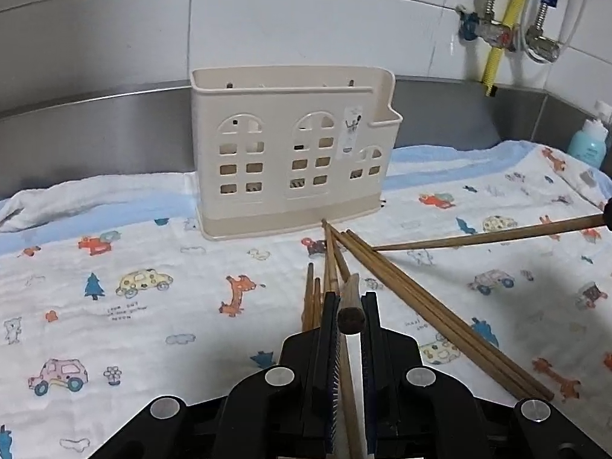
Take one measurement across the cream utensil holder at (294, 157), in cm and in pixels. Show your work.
True span: about 15.1 cm
Edge pixels: (294, 65), (302, 226)
Span in pixels = sqrt((302 - 294)^2 + (226 - 65)^2) = 161 px
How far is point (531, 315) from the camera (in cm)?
30.5
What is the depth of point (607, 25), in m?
0.500
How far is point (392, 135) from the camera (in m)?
0.348
